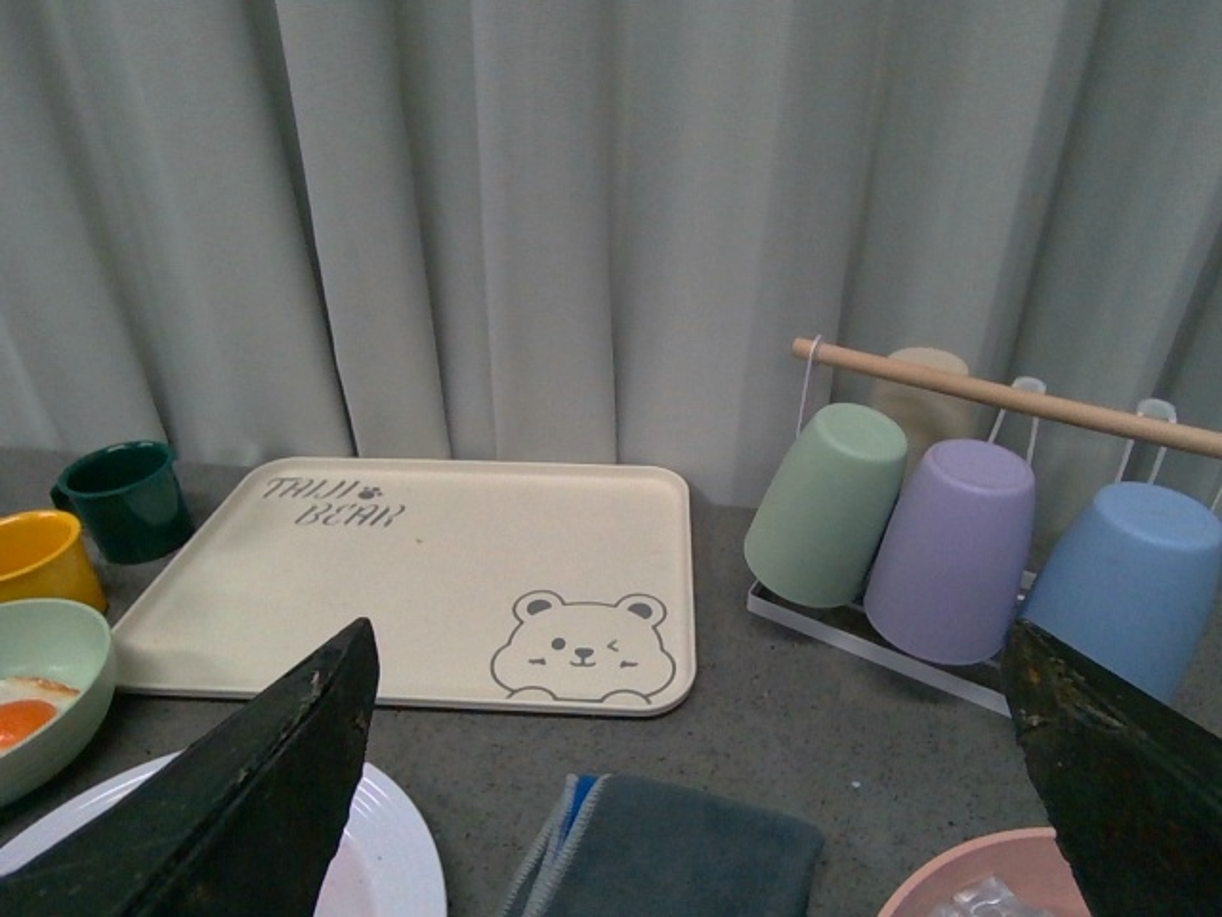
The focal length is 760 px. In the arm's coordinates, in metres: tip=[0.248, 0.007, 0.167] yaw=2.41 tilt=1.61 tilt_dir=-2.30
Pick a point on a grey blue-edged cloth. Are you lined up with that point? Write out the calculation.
Grey blue-edged cloth: at (669, 849)
Spot straight below the gripper: below the image
Offset right in the image ≈ 0.010 m
Offset up in the image ≈ 0.154 m
Image right, in the arm's axes = (cos(yaw), sin(yaw)) = (cos(2.41), sin(2.41)) = (-0.744, 0.668)
Image up, in the arm's axes = (-sin(yaw), cos(yaw)) = (-0.668, -0.744)
Move = offset right × image right + offset up × image up = 0.010 × (-0.744, 0.668) + 0.154 × (-0.668, -0.744) = (-0.110, -0.108) m
Target = tip + move = (0.248, 0.007) + (-0.110, -0.108) = (0.138, -0.101) m
Distance to move = √((-0.110)² + (-0.108)²) = 0.154 m
Lined up (within 0.02 m)? 0.154 ≥ 0.02, so no
